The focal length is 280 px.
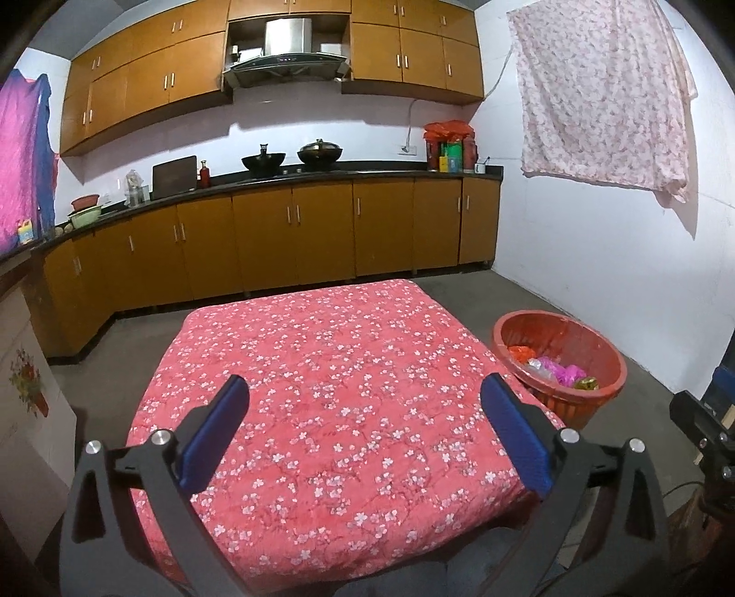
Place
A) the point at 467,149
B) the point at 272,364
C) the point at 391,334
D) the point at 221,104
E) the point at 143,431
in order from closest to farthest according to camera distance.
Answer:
the point at 143,431 < the point at 272,364 < the point at 391,334 < the point at 221,104 < the point at 467,149

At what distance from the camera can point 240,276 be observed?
1.671 metres

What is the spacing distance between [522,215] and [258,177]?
1.843 metres

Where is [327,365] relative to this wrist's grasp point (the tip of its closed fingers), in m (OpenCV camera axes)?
(-0.055, 0.059, 0.264)

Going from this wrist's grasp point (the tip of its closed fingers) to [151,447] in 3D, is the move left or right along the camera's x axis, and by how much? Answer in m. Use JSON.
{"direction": "left", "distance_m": 0.061}

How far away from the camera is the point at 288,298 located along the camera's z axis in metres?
0.610

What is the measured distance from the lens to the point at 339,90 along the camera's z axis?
1.779 m

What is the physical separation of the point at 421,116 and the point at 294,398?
8.031ft

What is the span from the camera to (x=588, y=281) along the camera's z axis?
4.078 ft

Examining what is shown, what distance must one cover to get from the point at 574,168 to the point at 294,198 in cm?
167.8

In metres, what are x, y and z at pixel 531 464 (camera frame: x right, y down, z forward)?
(0.050, 0.050, 0.064)

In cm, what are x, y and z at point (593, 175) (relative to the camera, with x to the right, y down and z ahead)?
(123.0, -67.2, 103.3)

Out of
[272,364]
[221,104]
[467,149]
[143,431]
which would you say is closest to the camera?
[143,431]

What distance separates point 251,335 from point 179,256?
4.774ft

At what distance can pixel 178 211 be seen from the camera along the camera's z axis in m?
1.387

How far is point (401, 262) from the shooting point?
1932mm

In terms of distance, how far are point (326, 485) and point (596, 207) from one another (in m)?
1.695

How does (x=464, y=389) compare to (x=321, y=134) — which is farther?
(x=321, y=134)

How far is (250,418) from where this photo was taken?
0.299 m

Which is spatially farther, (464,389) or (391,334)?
(391,334)

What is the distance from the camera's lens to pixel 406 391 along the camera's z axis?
1.118 ft

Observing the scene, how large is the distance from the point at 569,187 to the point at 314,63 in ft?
5.825

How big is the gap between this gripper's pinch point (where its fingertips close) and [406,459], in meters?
0.176

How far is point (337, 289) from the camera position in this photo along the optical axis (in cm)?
64.0

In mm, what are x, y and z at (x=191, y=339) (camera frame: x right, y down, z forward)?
(-331, 74, 459)

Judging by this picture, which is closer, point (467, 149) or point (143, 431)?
point (143, 431)

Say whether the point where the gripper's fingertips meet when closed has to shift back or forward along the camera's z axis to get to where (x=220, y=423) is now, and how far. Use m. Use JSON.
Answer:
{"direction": "back", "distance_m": 0.050}
